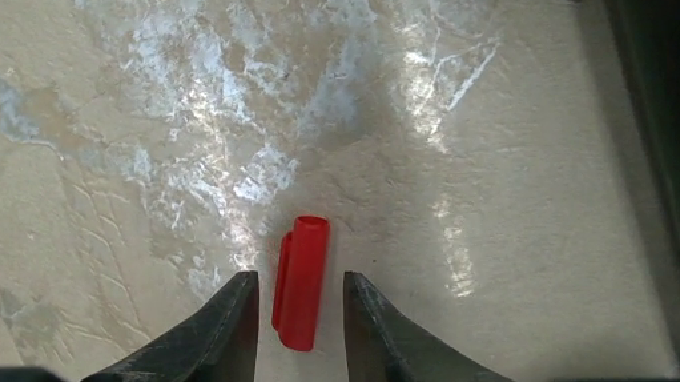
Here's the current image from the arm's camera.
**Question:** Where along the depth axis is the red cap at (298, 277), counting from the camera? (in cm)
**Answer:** ~15.8 cm.

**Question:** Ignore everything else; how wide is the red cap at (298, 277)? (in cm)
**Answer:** ~1.4 cm.

